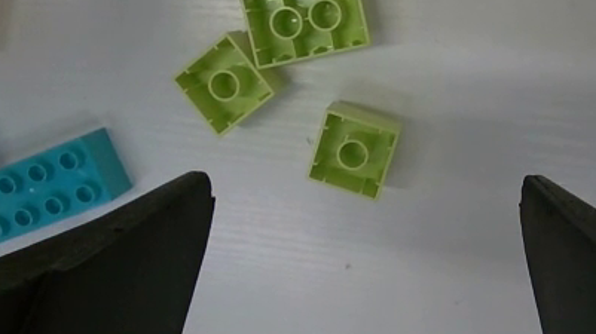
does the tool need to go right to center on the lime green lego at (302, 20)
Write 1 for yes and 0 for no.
0
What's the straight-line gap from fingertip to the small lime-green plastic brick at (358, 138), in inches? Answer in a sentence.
The small lime-green plastic brick at (358, 138) is located 3.7 in from the end effector's fingertips.
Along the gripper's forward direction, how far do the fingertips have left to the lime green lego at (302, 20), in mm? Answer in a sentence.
Only counting the approach direction, the lime green lego at (302, 20) is forward of the fingertip plane by 96 mm.
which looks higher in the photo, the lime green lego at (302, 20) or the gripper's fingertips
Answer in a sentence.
In the photo, the lime green lego at (302, 20) appears higher than the gripper's fingertips.
